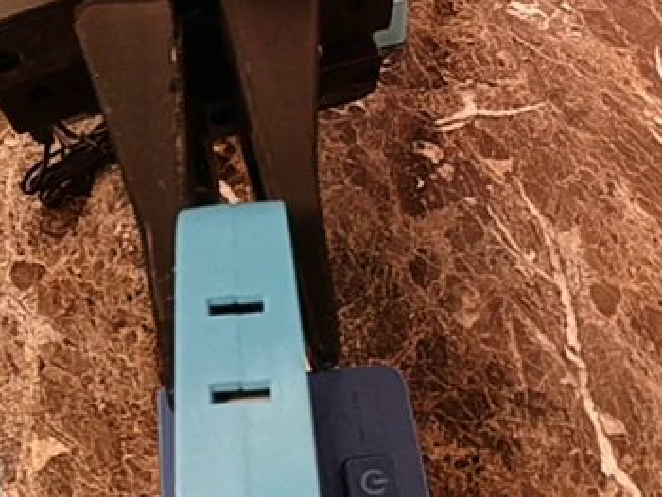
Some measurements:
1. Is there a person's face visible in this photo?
No, there is no face to be seen in the photo.
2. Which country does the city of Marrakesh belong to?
Marrakesh is in Morocco.
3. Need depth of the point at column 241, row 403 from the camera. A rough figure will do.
8cm
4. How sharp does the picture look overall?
Somewhat soft and slightly blurry
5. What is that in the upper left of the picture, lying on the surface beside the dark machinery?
It looks like a bundle of thin black cable.
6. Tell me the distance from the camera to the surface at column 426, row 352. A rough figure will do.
26cm
